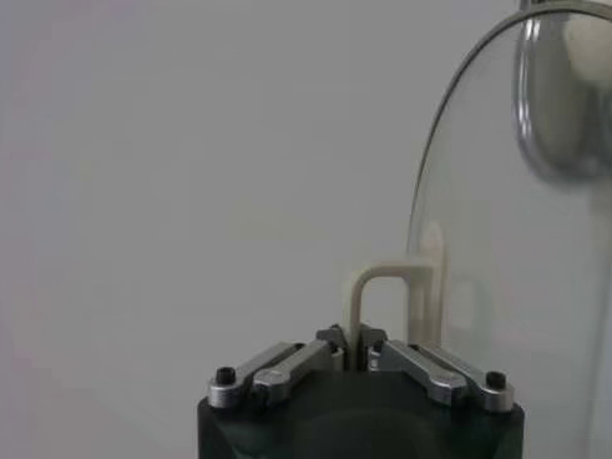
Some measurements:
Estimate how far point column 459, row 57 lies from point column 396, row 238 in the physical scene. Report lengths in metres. About 0.245 metres apart.
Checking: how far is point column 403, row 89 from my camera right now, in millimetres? It's roughly 522 millimetres from the lens.
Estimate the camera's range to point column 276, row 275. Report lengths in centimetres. Looks like 54.8 centimetres.
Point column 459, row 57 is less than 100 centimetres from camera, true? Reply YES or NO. YES.
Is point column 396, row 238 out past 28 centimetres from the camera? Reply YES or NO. YES.
